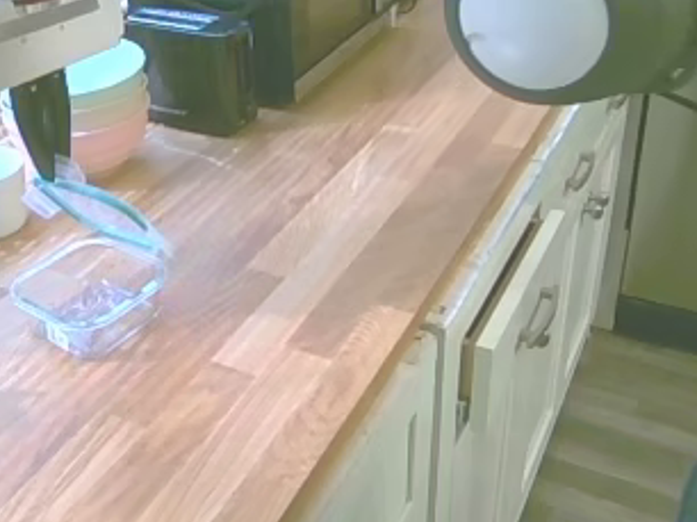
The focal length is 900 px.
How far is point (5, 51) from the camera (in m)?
0.735
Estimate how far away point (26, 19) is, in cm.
75.0
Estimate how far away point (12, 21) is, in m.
0.739
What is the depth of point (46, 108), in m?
0.789
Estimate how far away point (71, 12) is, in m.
0.789
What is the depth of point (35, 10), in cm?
75.6
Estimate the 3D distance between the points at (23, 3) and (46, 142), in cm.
12.9
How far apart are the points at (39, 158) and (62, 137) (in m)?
0.028
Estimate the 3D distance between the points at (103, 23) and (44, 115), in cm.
10.2
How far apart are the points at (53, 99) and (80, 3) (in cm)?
8.8
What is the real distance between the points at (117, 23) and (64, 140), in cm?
11.9
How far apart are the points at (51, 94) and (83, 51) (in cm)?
4.9
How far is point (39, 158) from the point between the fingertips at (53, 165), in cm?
1.5
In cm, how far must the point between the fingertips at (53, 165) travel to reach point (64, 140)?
2.7
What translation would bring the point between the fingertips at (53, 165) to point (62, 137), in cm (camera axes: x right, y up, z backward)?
1.1, 2.5, 1.1
